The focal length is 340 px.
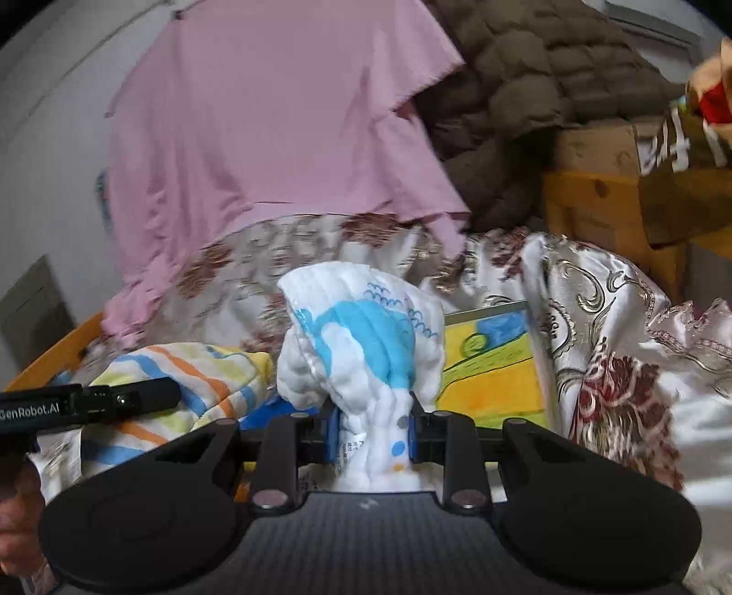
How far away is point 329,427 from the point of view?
0.331 ft

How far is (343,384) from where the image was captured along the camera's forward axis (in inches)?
4.48

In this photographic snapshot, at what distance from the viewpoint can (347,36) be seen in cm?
74.9

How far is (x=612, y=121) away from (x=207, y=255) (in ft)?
2.788

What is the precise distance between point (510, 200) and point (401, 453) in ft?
1.902

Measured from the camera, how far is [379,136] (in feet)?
2.052

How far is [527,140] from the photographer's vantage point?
0.468m

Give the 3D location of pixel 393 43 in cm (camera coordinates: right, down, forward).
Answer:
(5.0, -58.5, 54.6)

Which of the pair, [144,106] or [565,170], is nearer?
[565,170]

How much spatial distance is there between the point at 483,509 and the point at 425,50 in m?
0.726

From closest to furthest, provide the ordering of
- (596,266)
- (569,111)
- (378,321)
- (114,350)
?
(378,321)
(596,266)
(569,111)
(114,350)

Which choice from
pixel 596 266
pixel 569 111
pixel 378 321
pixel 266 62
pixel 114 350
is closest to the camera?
pixel 378 321

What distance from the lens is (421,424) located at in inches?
3.99

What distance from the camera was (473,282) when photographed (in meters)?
0.503

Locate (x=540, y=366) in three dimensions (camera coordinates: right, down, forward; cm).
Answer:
(18.1, 5.1, 32.7)

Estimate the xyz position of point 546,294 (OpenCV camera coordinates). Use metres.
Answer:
(0.211, -0.028, 0.369)

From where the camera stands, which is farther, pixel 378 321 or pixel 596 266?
pixel 596 266

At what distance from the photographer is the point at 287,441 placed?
0.260 feet

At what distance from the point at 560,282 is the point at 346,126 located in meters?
0.782

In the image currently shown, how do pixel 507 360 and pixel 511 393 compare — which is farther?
pixel 507 360

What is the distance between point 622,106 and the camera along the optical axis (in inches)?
14.49

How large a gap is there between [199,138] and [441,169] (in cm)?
77.2

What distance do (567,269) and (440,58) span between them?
18.79 inches
